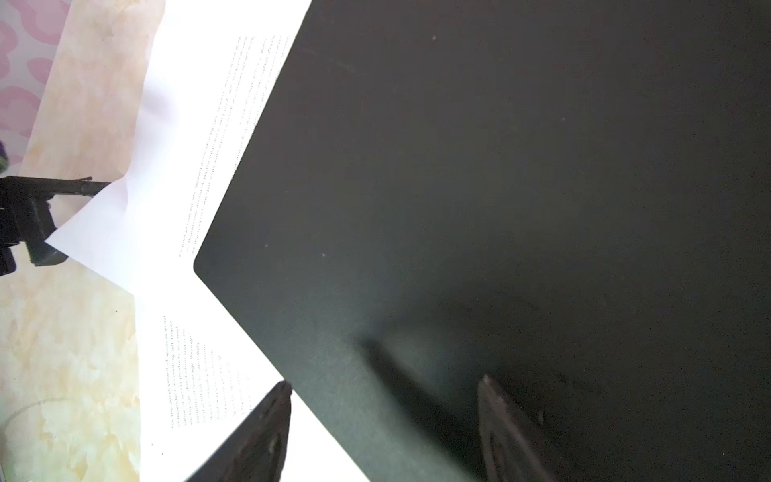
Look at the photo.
gripper tip distance to the sheet seen at (135,235) - 22 cm.
